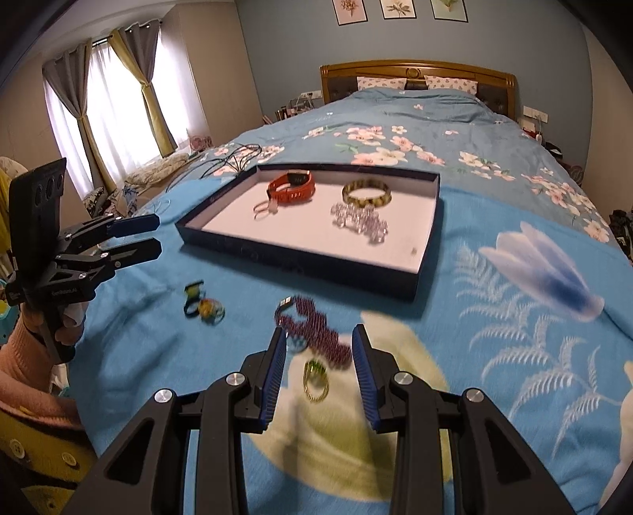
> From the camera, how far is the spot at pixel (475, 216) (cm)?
It's 23.1 centimeters away.
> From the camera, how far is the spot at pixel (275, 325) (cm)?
It's about 18.1 centimeters away.
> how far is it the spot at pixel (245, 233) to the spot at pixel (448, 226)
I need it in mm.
About 231 millimeters apart.
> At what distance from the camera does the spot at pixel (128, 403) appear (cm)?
13.8 centimeters from the camera.
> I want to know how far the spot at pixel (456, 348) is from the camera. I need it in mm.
I'd say 139 millimeters.
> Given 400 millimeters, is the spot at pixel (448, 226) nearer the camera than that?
Yes.
